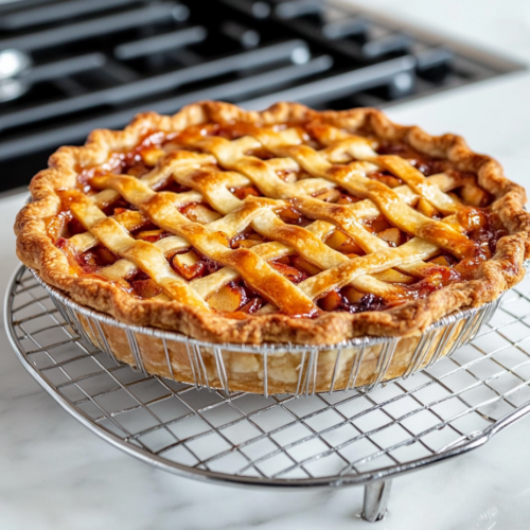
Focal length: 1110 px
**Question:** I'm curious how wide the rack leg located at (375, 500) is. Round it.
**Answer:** about 1 cm

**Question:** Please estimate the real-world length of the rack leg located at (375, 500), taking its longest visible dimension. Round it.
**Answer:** about 2 cm

